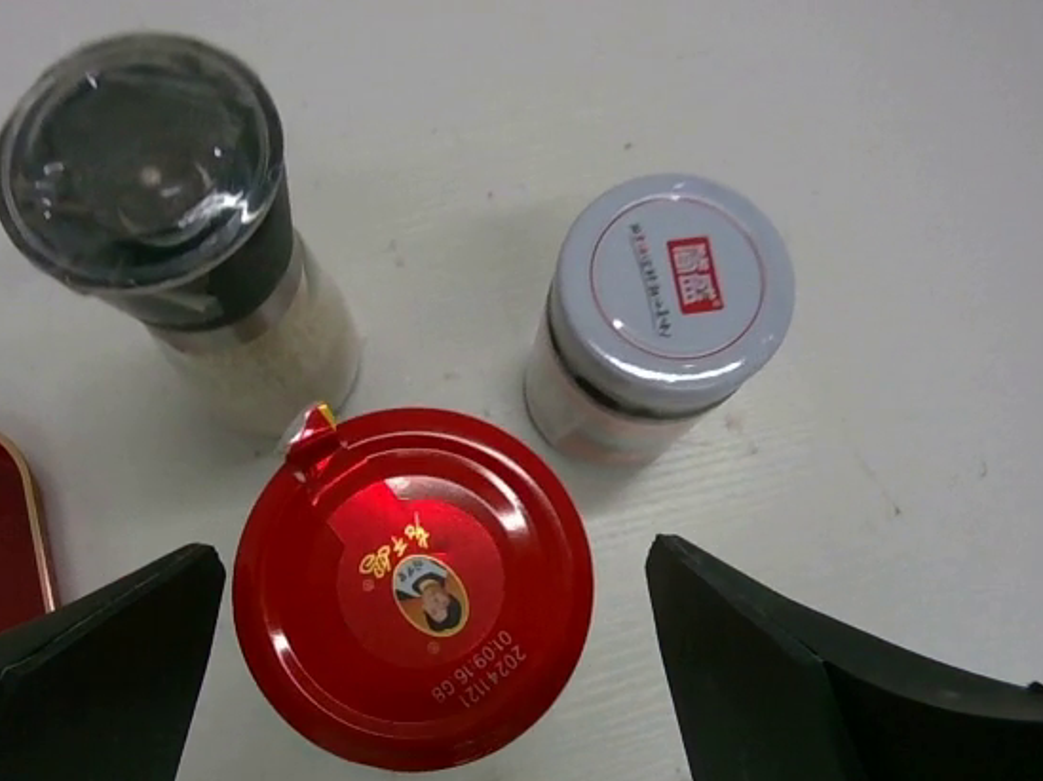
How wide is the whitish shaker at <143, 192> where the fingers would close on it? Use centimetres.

5.4 centimeters

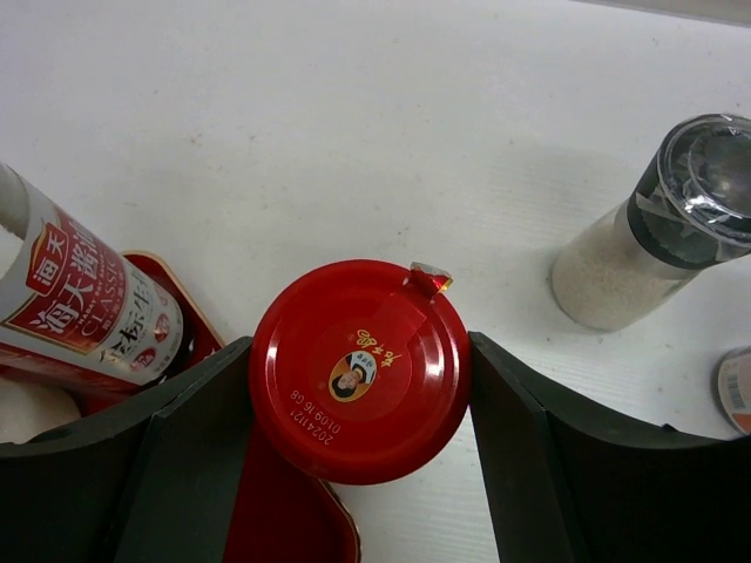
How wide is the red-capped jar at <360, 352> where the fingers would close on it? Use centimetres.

6.1 centimeters

